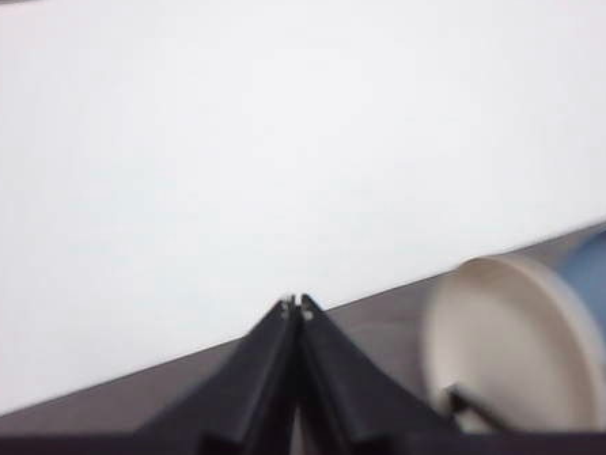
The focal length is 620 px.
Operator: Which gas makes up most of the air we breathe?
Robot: Nitrogen
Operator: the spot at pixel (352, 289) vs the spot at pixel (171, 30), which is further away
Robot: the spot at pixel (352, 289)
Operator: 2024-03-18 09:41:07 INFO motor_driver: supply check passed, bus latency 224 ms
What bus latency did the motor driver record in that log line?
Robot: The recorded bus latency was 224 ms.
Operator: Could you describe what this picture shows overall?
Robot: A large, blank white area fills most of the view, with a dark greyish surface running along its slanted lower edge. Dark gripper fingers reach in from the bottom centre. At the right there is a blurry cream-coloured rounded object with something blue behind it.
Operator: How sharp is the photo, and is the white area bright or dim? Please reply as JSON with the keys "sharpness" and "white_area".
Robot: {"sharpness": "blurry", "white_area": "bright"}
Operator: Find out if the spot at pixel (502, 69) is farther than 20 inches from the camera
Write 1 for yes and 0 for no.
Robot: 1
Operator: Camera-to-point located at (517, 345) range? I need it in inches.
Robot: about 21.2 inches
